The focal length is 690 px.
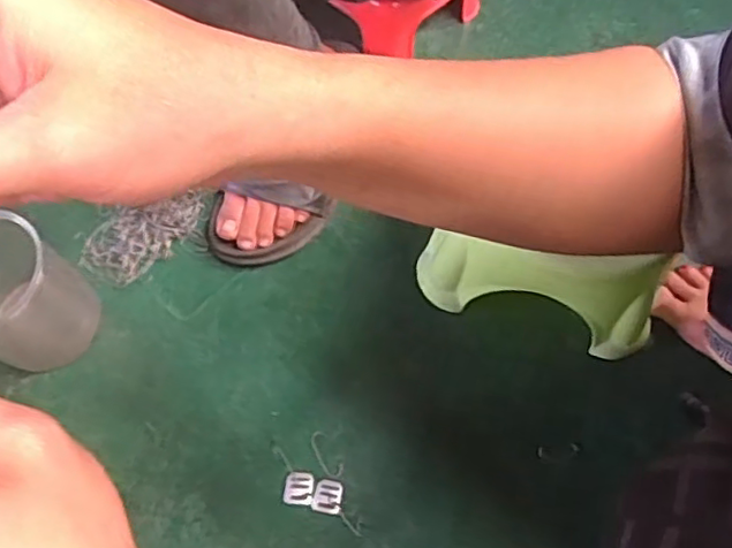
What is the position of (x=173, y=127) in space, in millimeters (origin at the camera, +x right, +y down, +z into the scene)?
(-48, -37, 174)

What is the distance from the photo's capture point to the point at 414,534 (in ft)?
2.014

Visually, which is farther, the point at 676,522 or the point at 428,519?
the point at 428,519

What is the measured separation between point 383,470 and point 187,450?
0.584 feet

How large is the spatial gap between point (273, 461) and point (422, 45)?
49.2 cm

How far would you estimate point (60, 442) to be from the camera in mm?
179

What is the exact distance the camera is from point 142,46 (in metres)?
0.172

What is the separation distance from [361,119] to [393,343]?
499 mm

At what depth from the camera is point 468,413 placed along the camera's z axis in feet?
2.173

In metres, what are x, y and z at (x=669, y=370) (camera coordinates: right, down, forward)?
(0.294, 0.093, 0.654)

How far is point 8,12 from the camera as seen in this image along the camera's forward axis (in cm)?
16.2

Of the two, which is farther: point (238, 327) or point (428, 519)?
point (238, 327)

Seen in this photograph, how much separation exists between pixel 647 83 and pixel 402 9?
516mm

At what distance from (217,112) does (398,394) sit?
51.6cm

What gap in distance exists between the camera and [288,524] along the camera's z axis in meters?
0.621

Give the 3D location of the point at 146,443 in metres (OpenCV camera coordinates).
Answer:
(-0.196, 0.152, 0.652)

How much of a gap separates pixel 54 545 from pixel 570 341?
58.6 cm

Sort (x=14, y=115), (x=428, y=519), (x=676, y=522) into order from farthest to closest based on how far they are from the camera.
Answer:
(x=428, y=519), (x=676, y=522), (x=14, y=115)

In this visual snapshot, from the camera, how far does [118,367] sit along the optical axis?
0.675 meters

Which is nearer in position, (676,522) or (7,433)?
(7,433)

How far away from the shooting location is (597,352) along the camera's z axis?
0.666 m

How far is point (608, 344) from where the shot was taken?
65.5 cm

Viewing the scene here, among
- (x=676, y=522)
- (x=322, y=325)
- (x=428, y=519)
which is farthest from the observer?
(x=322, y=325)
